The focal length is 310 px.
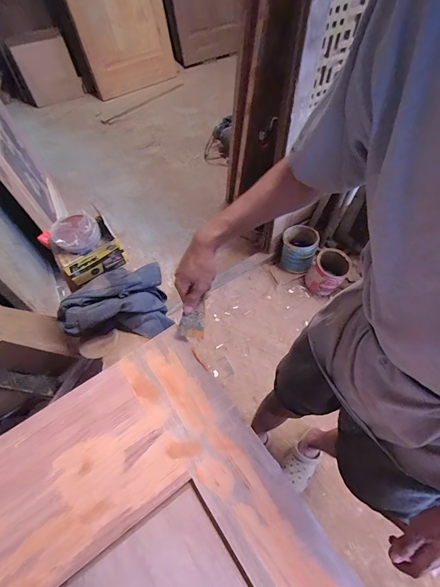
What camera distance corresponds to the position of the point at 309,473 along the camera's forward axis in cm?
115.7

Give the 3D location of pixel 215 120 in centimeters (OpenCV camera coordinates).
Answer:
(-3.5, -143.6, 257.6)

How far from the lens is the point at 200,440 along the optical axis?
0.455 meters

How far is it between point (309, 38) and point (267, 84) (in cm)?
41.8

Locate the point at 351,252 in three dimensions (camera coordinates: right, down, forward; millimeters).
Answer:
(742, -231, 1746)

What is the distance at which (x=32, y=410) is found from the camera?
1.210 metres

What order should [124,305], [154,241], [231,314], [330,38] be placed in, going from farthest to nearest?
[154,241] > [231,314] > [330,38] > [124,305]

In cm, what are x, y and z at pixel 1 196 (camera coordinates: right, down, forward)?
(-93.0, -41.2, 131.5)

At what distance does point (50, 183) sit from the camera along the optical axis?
1970mm

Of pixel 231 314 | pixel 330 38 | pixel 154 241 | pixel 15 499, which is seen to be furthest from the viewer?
pixel 154 241

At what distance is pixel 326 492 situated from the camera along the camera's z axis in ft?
3.860

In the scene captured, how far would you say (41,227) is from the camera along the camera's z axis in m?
1.609

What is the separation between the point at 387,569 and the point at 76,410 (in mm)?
1243

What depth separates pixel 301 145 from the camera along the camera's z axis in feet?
1.285

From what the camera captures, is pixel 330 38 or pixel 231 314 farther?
pixel 231 314

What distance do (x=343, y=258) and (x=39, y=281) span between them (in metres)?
1.579

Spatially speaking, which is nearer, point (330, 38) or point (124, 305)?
point (124, 305)

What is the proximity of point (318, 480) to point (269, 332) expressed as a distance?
0.656 m

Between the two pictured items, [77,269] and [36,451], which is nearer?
[36,451]

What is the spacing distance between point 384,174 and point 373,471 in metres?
0.541

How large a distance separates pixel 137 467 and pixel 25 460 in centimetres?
16.5

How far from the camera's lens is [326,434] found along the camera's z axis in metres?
1.191

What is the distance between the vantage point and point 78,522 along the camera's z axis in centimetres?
40.9
